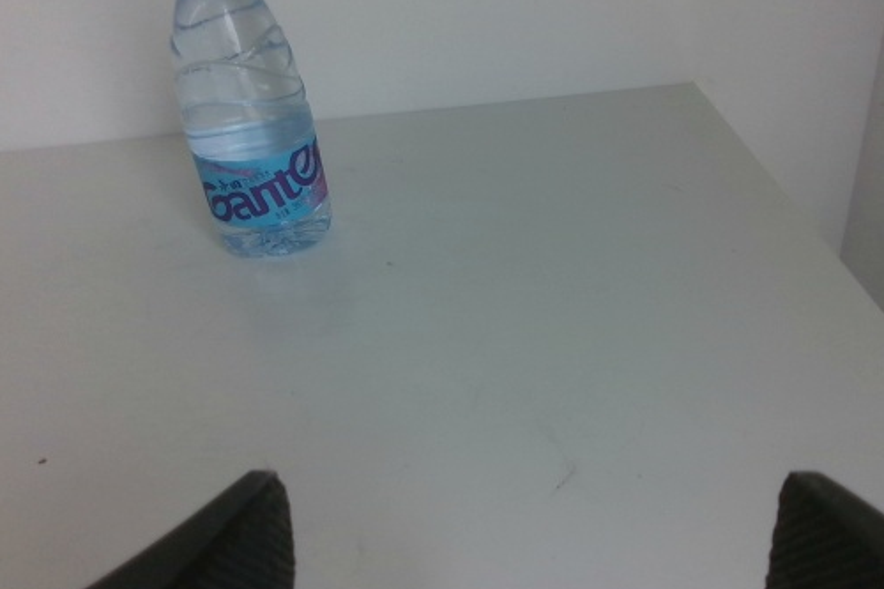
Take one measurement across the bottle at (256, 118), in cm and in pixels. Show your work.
Real span ≈ 6.5 cm
Edge pixels: (187, 133), (307, 107)
Apparent span = √((307 - 187)² + (133 - 107)²) = 123 px
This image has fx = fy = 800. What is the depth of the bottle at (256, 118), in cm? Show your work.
Depth = focal length · real span / apparent span = 800 · 6.5 / 123 = 42.3 cm
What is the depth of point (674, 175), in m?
0.52
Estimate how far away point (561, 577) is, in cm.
26.9
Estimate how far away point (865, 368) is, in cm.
35.0
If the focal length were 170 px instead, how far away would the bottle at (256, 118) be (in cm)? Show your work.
Depth = focal length · real span / apparent span = 170 · 6.5 / 123 = 9.0 cm
